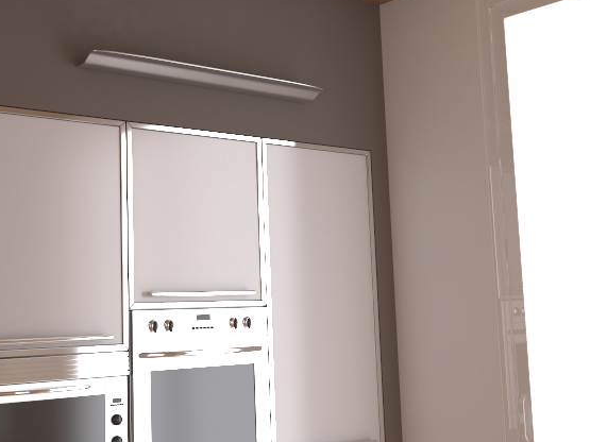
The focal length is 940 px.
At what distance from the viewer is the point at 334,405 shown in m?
3.69

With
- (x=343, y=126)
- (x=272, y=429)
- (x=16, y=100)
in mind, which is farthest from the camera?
(x=343, y=126)

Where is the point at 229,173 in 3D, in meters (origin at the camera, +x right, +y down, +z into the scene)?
(-0.24, -0.17, 3.44)

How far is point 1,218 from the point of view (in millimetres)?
2824

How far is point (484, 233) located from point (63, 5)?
5.81 feet

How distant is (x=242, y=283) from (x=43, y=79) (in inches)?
40.7

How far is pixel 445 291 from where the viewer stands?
377 cm

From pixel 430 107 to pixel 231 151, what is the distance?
35.6 inches

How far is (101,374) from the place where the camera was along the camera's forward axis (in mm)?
3002

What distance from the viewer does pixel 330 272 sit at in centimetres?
374

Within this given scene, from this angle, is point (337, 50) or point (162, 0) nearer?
point (162, 0)

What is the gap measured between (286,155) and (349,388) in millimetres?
947

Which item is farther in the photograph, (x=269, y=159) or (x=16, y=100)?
(x=269, y=159)

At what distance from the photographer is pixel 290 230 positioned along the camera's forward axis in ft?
11.9

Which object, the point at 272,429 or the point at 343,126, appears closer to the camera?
the point at 272,429

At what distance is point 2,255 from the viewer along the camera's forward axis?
2816 millimetres

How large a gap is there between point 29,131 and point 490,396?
195 cm

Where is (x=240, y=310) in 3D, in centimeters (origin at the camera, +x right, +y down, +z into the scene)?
(-20, 32, 340)

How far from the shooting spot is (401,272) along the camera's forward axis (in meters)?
3.95

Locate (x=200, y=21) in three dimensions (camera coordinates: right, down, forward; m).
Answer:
(-0.35, -0.73, 3.41)

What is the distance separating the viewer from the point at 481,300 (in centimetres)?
365

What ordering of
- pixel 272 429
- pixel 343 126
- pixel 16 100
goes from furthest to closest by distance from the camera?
pixel 343 126
pixel 272 429
pixel 16 100

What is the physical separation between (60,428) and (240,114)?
4.29 feet
